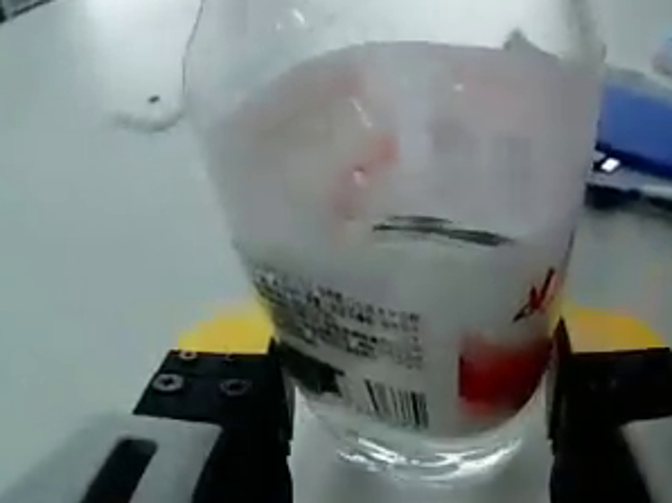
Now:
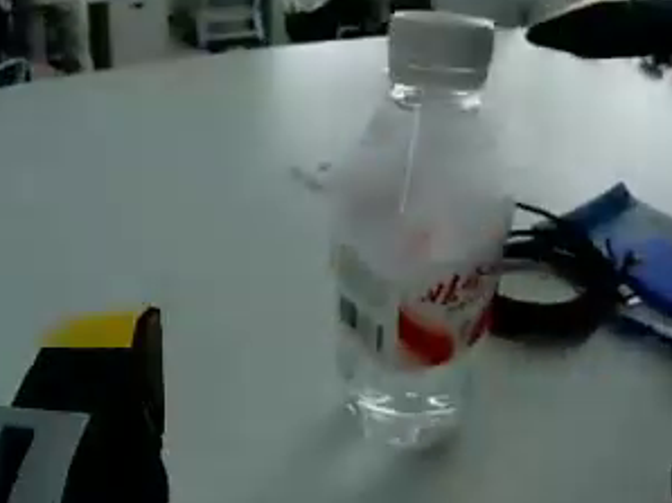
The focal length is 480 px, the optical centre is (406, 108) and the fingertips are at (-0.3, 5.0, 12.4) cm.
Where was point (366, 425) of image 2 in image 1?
[389, 469]
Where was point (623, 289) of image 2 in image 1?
[594, 153]
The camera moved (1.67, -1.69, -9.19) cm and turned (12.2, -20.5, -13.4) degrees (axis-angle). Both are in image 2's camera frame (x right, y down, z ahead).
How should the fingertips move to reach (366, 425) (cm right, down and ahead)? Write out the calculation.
Match in image 1: (389, 469)
Lens distortion: significant, but it mostly cancels in the depth
With the camera's turn undone = (389, 469) rotated by (-12.2, 20.5, 13.4) degrees = (460, 677)
Parallax in y = 677 − 425 = 252 px
Pixels from centre = 677 − 108 = 569 px
Depth = (focal length × move down − pixels from centre × move ahead) / parallax = (480 × (-1.69) − 569 × (-9.19)) / 252 = (-811.2 − (-5229.11)) / 252 = 4417.91 / 252 = 17.5 cm
Right of the camera ≈ -1.7 cm
Down from the camera ≈ 13.7 cm
Offset = (right, down, depth) − fingertips = (-1.7, 13.7, 17.5) − (-0.3, 5.0, 12.4) = (-1.4, 8.7, 5.1) cm
If I closed now, would that point be between the fingertips? no
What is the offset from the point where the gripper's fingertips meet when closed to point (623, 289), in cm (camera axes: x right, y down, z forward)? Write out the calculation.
Match in image 1: (594, 153)
Lens distortion: too large to triangulate
Depth by eye ≈ 28.1 cm
Right of the camera ≈ 14.5 cm
Down from the camera ≈ 12.1 cm
Offset = (right, down, depth) − fingertips = (14.5, 12.1, 28.1) − (-0.3, 5.0, 12.4) = (14.8, 7.1, 15.7) cm
If I closed now, would that point be between the fingertips? no
